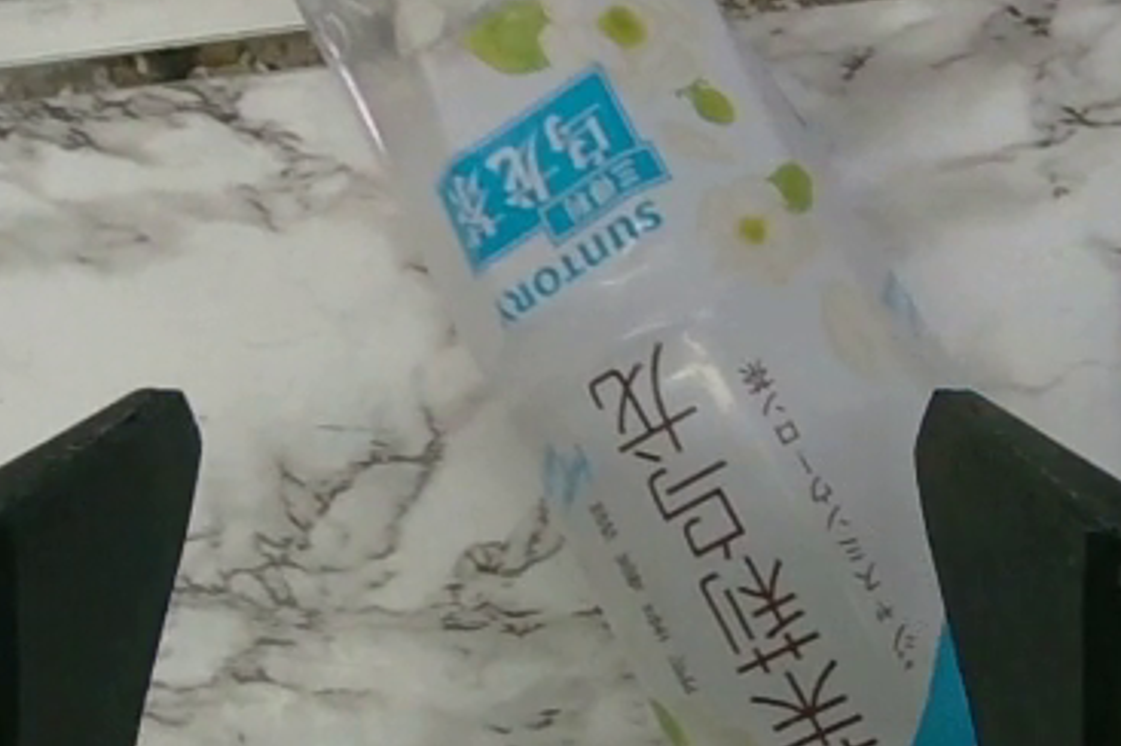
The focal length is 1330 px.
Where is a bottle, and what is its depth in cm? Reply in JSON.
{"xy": [682, 319], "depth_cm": 18.3}
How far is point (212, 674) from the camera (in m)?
0.24
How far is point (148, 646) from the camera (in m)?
0.13
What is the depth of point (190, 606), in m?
0.24
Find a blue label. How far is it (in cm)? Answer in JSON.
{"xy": [529, 184], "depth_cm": 18.7}
